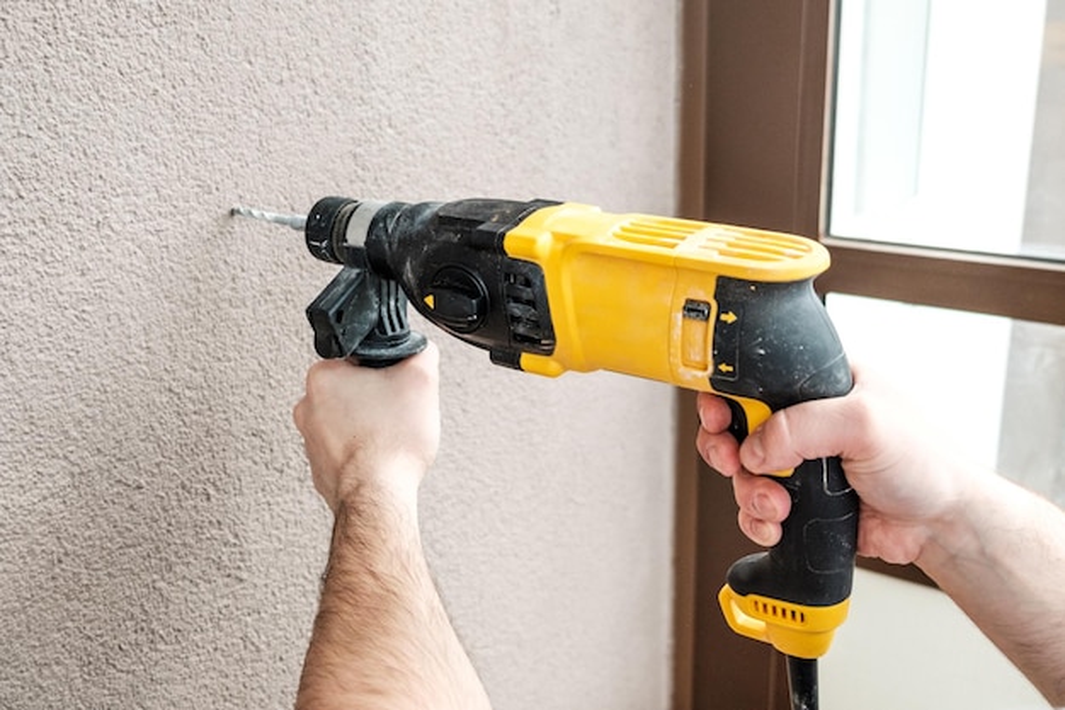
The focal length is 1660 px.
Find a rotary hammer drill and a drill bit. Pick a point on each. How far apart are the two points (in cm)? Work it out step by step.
Rotary hammer drill: at (626, 331), depth ≈ 95.1 cm
Drill bit: at (271, 217), depth ≈ 102.7 cm
Offset across the image ≈ 22.8 cm
Depth offset = 102.7 − 95.1 = 7.6 cm
Straight-line distance = √(offset across the image² + depth offset²) = √(22.8² + 7.6²) = 24.0 cm
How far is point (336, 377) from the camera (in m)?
1.030
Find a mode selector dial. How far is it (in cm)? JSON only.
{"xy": [458, 298], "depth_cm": 97.2}
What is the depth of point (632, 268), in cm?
94.2
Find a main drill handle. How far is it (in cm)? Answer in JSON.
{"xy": [820, 494], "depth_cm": 100.3}
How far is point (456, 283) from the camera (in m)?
0.973
